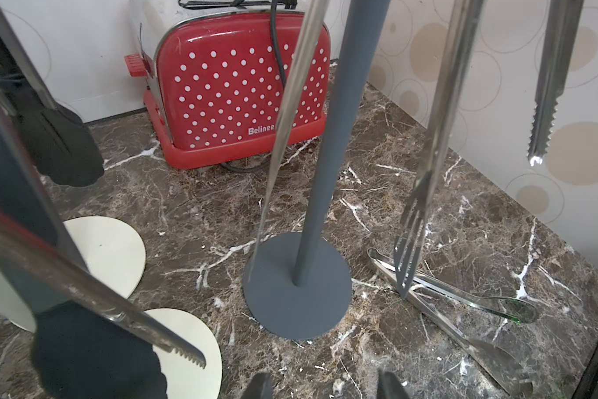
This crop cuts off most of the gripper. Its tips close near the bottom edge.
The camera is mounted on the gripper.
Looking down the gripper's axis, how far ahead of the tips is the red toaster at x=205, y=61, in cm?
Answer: 32.8cm
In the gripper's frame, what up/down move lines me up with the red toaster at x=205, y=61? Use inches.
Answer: up 3.5in
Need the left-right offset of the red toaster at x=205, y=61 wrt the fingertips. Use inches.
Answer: left 5.5in
